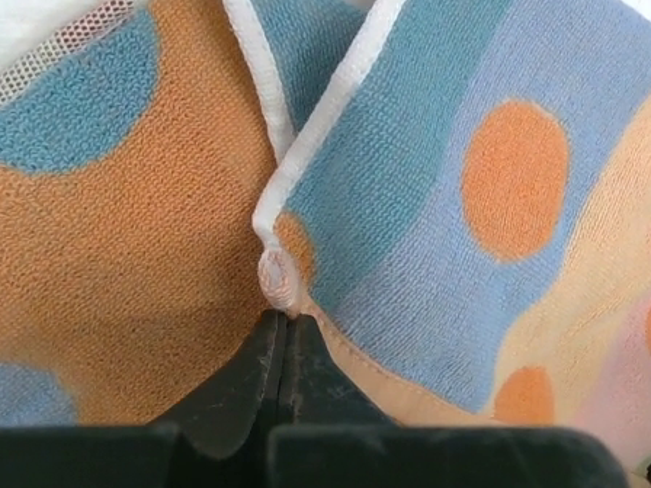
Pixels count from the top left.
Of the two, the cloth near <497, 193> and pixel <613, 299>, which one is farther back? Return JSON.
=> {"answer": "pixel <613, 299>"}
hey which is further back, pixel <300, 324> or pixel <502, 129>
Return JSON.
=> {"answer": "pixel <502, 129>"}
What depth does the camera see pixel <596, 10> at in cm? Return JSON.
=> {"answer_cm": 16.2}
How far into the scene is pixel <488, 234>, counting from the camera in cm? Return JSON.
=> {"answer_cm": 16.3}
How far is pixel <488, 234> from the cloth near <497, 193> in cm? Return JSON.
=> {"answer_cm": 1.2}
